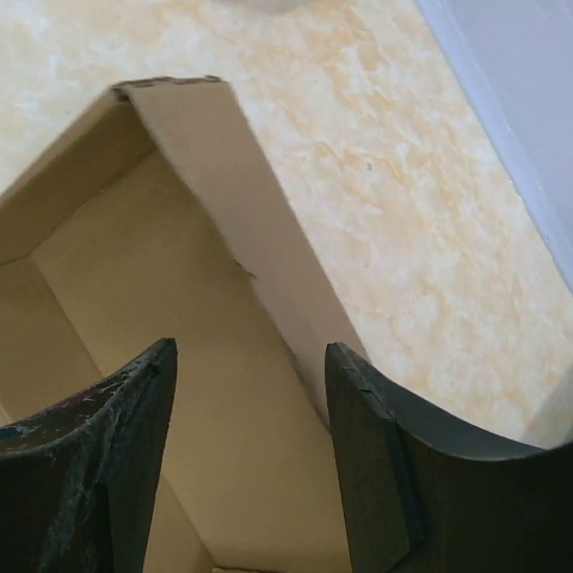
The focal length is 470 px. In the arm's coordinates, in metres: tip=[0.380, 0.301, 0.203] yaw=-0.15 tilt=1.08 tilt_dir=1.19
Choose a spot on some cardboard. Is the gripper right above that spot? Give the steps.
Cardboard: at (151, 227)
Going straight down, the gripper lands at: (141, 357)
Gap right in the picture: about -0.015 m (as if seen from straight overhead; perspective puts the point's pixel right of the landing spot)
Gap up in the picture: about 0.062 m
Picture right, in the arm's axes = (cos(yaw), sin(yaw)) = (cos(-0.15), sin(-0.15)) = (0.989, -0.149)
Picture up, in the arm's axes = (-sin(yaw), cos(yaw)) = (0.149, 0.989)
Move = gap right * picture right + gap up * picture up = -0.015 * (0.989, -0.149) + 0.062 * (0.149, 0.989) = (-0.006, 0.064) m
New position = tip + move = (0.380, 0.301) + (-0.006, 0.064) = (0.374, 0.365) m
Length of the move = sqrt((-0.006)^2 + 0.064^2) = 0.064 m
Lined up (within 0.02 m)? 0.064 >= 0.02, so no
